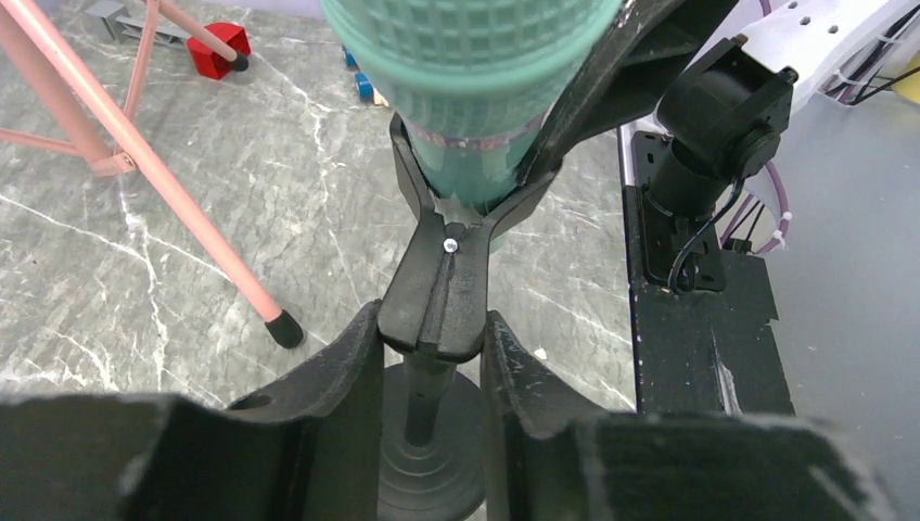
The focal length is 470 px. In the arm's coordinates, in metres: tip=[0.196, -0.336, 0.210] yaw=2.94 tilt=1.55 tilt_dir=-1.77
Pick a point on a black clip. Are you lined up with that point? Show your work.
Black clip: at (435, 299)
Going straight down, the gripper lands at: (439, 318)
Gap right in the image ~ -0.001 m
Gap up in the image ~ -0.005 m, after correcting for the viewing angle (in raw pixels, the point is above the landing spot)
Image right, in the arm's axes = (cos(yaw), sin(yaw)) = (cos(2.94), sin(2.94)) = (-0.980, 0.200)
Image up, in the arm's axes = (-sin(yaw), cos(yaw)) = (-0.200, -0.980)
Move = gap right * image right + gap up * image up = -0.001 * (-0.980, 0.200) + (-0.005) * (-0.200, -0.980) = (0.002, 0.005) m
Goal = tip + move = (0.196, -0.336) + (0.002, 0.005) = (0.198, -0.331) m
Distance to move = sqrt(0.002**2 + 0.005**2) = 0.005 m
Lined up (within 0.02 m)? 0.005 < 0.02, so yes
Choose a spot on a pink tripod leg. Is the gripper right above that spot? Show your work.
Pink tripod leg: at (282, 326)
Going straight down, the gripper lands at: (439, 318)
Gap right in the image ~ -0.110 m
Gap up in the image ~ 0.090 m
Image right, in the arm's axes = (cos(yaw), sin(yaw)) = (cos(2.94), sin(2.94)) = (-0.980, 0.200)
Image up, in the arm's axes = (-sin(yaw), cos(yaw)) = (-0.200, -0.980)
Move = gap right * image right + gap up * image up = -0.110 * (-0.980, 0.200) + 0.090 * (-0.200, -0.980) = (0.090, -0.110) m
Goal = tip + move = (0.196, -0.336) + (0.090, -0.110) = (0.286, -0.446) m
Distance to move = sqrt(0.090**2 + (-0.110)**2) = 0.142 m
Lined up (within 0.02 m)? 0.142 >= 0.02, so no
